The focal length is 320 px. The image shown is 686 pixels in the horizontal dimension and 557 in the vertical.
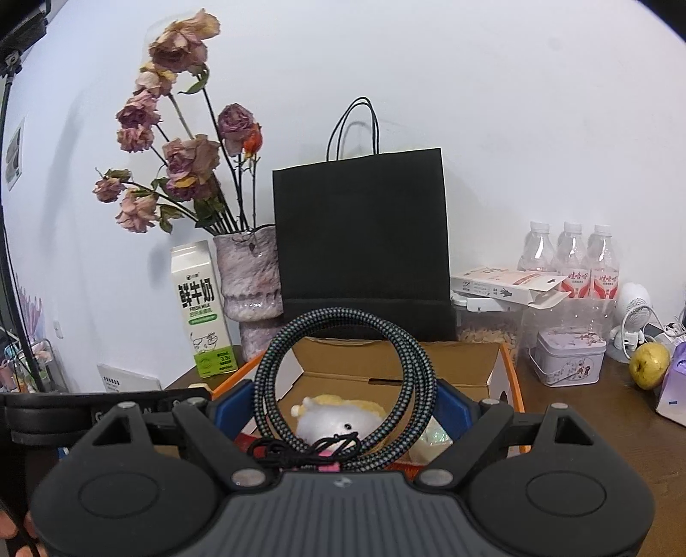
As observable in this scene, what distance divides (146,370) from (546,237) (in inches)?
42.93

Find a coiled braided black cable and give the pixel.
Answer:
(412, 364)

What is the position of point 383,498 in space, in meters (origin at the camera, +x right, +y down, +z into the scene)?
(0.007, 0.034, 0.050)

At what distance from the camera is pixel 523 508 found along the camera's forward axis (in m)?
0.042

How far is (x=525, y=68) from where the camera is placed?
1.152ft

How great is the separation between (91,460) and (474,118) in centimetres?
56.8

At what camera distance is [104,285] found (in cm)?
81.1

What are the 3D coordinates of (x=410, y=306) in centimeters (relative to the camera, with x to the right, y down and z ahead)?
(9.0, -0.4, 42.9)

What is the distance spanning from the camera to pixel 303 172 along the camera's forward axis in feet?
1.400

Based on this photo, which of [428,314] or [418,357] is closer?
[418,357]

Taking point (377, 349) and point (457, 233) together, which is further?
point (457, 233)

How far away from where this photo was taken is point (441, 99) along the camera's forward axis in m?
0.420

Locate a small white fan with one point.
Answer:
[633,317]

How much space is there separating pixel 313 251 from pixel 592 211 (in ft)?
1.560

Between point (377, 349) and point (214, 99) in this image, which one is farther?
point (214, 99)

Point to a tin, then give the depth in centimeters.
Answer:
(568, 358), 36.0 centimeters

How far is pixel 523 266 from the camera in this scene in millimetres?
449

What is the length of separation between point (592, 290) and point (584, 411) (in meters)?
0.203

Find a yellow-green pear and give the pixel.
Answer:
(648, 365)

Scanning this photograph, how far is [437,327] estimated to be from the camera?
425 millimetres

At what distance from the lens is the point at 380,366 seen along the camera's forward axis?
0.458 metres
